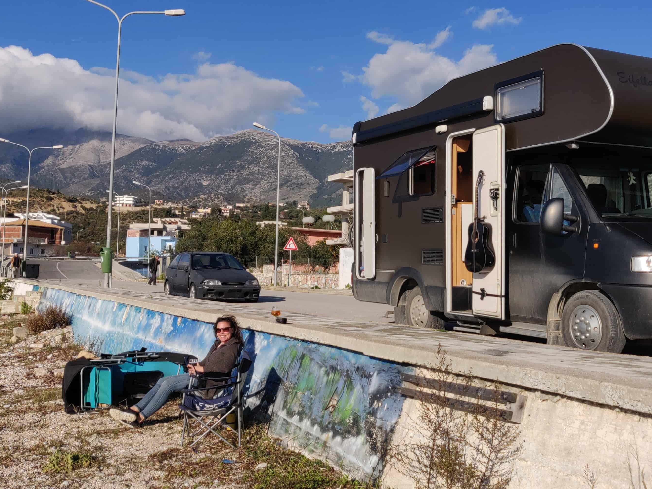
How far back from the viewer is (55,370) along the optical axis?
463 inches

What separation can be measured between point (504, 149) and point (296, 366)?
336 cm

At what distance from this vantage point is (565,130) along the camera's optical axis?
23.1 feet

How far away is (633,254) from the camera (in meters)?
6.22

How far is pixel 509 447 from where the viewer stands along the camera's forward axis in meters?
4.09

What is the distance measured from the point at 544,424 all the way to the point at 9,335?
16.3 meters

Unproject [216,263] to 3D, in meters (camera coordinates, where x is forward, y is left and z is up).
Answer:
(21.58, 3.27, -0.58)

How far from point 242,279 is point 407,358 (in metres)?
15.8

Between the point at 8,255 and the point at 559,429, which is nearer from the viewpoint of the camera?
the point at 559,429

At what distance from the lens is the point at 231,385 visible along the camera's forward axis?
6712mm

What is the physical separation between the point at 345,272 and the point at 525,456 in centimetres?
3462

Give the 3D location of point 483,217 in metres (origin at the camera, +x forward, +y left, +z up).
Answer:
(8.02, -1.83, 0.31)

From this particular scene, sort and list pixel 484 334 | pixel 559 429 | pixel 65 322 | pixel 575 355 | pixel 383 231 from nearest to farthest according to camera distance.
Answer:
pixel 559 429 < pixel 575 355 < pixel 484 334 < pixel 383 231 < pixel 65 322

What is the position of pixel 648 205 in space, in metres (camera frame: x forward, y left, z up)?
(7.04, -3.35, 0.41)

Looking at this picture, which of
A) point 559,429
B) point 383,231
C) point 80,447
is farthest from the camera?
point 383,231

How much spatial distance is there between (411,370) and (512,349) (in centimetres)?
125

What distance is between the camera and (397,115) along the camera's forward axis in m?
10.1

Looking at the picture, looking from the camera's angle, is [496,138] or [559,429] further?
[496,138]

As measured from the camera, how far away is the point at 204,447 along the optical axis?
6657 mm

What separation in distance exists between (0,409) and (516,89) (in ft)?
23.5

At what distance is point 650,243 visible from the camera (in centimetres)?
622

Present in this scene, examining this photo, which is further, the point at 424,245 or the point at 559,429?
the point at 424,245

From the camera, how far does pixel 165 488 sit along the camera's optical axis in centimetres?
553
